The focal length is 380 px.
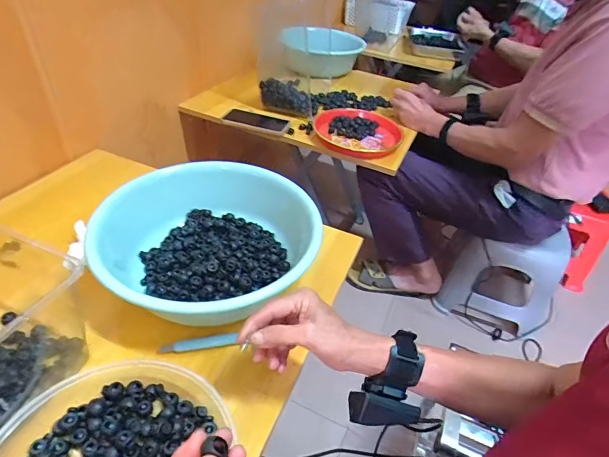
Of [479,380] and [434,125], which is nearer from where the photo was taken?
[479,380]

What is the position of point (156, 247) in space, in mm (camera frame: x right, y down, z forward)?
(-227, 29, 590)

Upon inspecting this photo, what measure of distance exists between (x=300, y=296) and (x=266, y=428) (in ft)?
0.552

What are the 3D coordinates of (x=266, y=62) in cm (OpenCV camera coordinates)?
(-11.7, -51.3, 118.6)

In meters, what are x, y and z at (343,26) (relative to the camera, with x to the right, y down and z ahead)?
(0.164, -0.848, 1.610)

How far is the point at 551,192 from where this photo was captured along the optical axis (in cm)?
86.7

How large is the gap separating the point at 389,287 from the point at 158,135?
798 mm

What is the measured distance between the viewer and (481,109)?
108.8 cm

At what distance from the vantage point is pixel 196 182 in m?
0.624

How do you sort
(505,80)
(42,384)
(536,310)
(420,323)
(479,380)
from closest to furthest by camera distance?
(479,380) < (42,384) < (536,310) < (420,323) < (505,80)

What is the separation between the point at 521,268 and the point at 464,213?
22.7cm

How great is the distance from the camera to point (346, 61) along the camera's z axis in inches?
45.60

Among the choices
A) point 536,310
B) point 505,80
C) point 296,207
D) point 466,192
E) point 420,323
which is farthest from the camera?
point 505,80

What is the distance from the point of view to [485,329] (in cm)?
114.6

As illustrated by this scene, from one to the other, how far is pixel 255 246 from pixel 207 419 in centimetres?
25.7

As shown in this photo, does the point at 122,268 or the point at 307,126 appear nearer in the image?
the point at 122,268

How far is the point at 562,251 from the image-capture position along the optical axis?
1.005 metres

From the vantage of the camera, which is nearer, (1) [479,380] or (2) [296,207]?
(1) [479,380]

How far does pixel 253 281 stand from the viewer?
1.739ft

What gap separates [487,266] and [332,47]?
758 millimetres

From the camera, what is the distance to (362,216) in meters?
1.450

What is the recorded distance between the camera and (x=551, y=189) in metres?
0.860

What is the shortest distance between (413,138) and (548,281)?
0.537m
